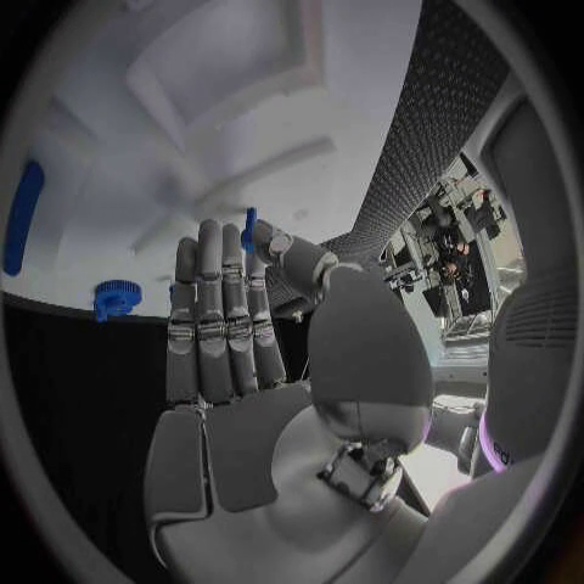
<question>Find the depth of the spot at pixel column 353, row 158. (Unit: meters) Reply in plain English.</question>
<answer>From where the picture was taken, the spot at pixel column 353, row 158 is about 0.110 m away.</answer>
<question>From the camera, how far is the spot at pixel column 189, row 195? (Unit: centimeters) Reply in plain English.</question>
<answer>From where the picture was taken, the spot at pixel column 189, row 195 is about 9.2 cm away.</answer>
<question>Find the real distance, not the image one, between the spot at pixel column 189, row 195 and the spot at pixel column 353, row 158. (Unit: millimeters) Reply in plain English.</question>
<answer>The actual distance between the spot at pixel column 189, row 195 and the spot at pixel column 353, row 158 is close to 126 mm.</answer>
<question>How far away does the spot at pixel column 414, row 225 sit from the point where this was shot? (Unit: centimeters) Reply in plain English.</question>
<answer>Seen from the camera, the spot at pixel column 414, row 225 lies at a depth of 166.2 cm.</answer>
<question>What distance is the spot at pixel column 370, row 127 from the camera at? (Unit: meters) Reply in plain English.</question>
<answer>Relative to the camera, the spot at pixel column 370, row 127 sits at a depth of 0.085 m.</answer>
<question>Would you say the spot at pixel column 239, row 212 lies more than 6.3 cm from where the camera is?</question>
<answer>Yes</answer>
